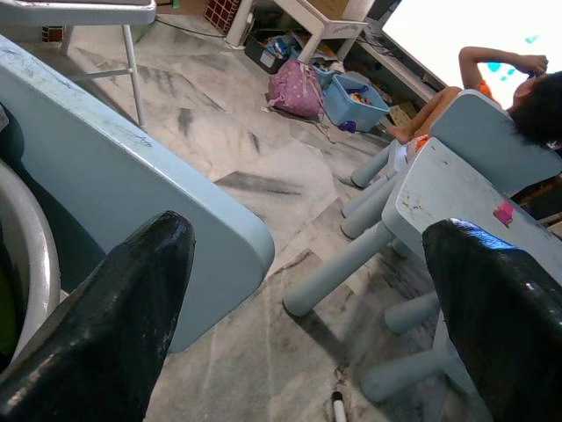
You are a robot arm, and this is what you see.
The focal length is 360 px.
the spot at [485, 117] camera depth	1042 millimeters.
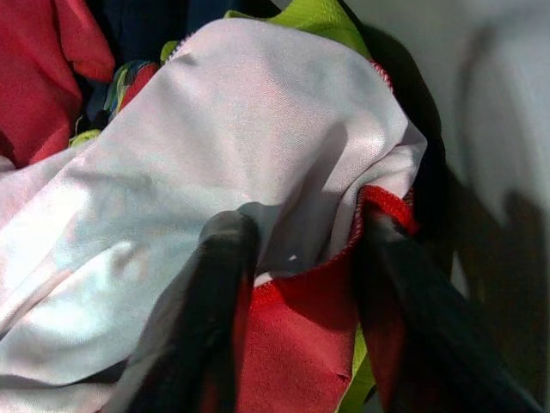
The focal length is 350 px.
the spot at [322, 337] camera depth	94 millimeters.
